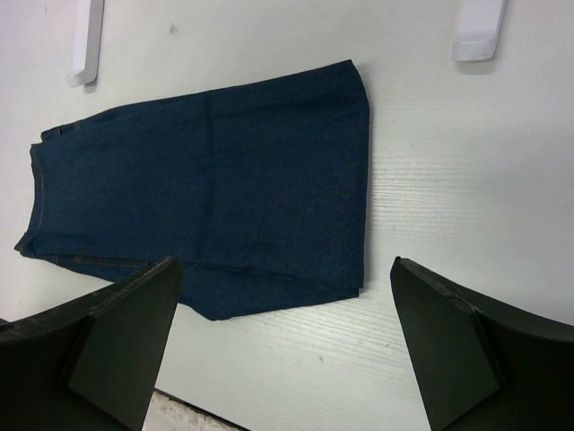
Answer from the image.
Tell me how far into the scene the spot at (168, 400) sits, measured from the camera.

I'd estimate 16.0 inches.

Tell me how far into the scene the spot at (254, 169) sits, measured from the camera.

I'd estimate 14.3 inches.

Tell me how far into the scene the spot at (446, 234) sits, measured from the camera.

I'd estimate 11.5 inches.

